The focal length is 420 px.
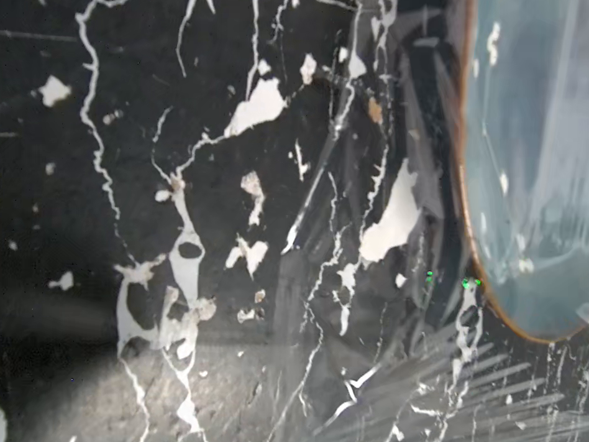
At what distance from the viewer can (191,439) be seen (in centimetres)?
12.7

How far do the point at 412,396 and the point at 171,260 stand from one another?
0.14 meters

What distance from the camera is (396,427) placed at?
7.48 inches

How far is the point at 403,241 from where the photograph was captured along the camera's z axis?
0.18 meters

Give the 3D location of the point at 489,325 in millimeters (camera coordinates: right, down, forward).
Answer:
(103, 52, 226)

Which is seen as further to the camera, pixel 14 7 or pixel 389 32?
pixel 389 32

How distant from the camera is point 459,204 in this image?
0.20 meters

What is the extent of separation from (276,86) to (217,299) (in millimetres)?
64

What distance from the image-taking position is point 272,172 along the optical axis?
0.13m

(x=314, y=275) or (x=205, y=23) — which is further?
(x=314, y=275)

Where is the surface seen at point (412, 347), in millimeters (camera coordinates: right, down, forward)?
(52, 54, 189)

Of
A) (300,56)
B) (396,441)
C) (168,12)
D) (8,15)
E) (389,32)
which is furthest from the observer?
(396,441)

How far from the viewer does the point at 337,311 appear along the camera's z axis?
15.8cm

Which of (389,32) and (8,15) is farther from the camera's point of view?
(389,32)

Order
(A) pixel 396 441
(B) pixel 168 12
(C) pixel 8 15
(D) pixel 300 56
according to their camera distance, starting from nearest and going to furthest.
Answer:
(C) pixel 8 15, (B) pixel 168 12, (D) pixel 300 56, (A) pixel 396 441

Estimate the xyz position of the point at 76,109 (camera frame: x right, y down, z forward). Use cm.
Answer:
(-5.2, -2.5, 9.8)

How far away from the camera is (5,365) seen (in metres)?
0.09

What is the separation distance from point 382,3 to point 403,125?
4.1 cm

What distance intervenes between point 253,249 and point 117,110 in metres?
0.06

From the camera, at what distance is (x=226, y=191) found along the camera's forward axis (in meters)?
0.12

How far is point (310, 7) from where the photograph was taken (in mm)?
134

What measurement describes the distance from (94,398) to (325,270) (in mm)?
84
